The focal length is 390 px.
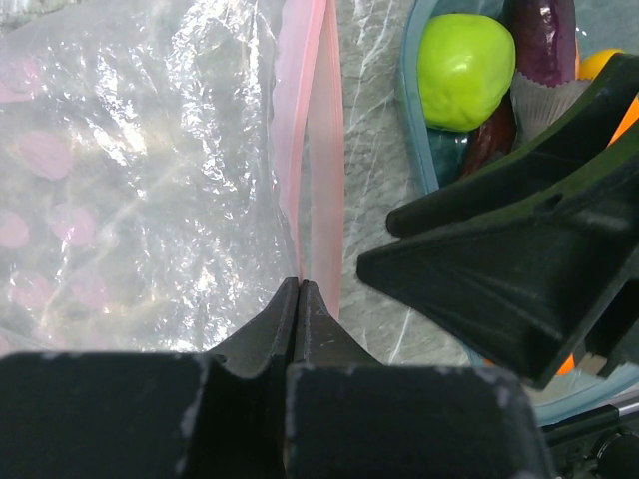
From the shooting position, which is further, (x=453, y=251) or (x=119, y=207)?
(x=119, y=207)

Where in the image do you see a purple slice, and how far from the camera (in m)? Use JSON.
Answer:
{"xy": [544, 41], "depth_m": 0.265}

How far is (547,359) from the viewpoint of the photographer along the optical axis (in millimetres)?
131

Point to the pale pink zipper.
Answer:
(317, 131)

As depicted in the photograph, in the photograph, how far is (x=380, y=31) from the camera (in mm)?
305

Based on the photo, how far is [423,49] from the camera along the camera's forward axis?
0.827 feet

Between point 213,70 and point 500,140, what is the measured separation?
0.736 ft

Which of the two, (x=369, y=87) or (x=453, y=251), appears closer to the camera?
(x=453, y=251)

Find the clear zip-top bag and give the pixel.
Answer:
(131, 180)

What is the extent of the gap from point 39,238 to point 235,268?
0.452 feet

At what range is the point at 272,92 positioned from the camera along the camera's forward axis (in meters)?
0.29

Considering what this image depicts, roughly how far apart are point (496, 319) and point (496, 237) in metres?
0.03

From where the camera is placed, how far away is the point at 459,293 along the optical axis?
14.7cm

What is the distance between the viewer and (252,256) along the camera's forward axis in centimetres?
31.2

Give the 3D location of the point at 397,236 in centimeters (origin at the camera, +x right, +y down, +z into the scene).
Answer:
(4.2, -0.3, 20.8)

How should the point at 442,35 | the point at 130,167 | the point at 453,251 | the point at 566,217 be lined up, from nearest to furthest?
the point at 566,217 → the point at 453,251 → the point at 442,35 → the point at 130,167

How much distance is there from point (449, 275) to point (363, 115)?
0.666 feet

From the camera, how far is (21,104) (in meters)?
0.26

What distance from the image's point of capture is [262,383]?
46 mm

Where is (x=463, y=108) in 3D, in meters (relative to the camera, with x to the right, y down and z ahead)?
(0.097, -0.089, 0.258)
